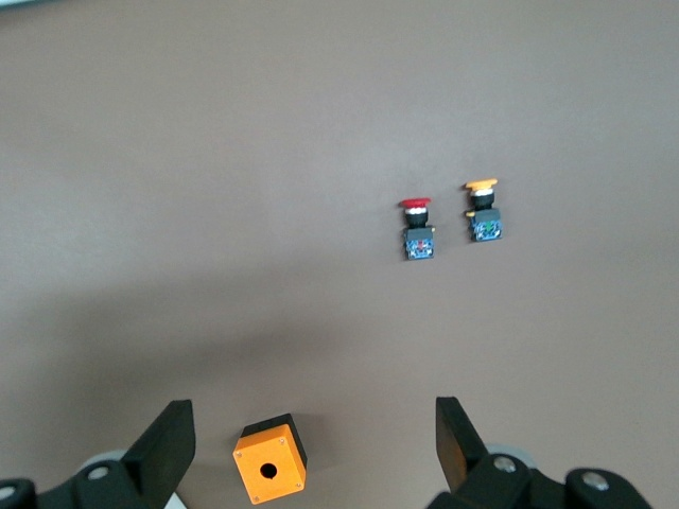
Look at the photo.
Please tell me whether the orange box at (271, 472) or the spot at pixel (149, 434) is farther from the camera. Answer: The orange box at (271, 472) sits farther back.
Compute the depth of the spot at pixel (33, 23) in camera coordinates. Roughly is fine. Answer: 521 millimetres from the camera.
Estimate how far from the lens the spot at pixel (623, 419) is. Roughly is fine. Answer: The spot at pixel (623, 419) sits about 583 millimetres away.
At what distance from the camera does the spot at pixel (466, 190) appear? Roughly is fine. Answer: About 546 millimetres.
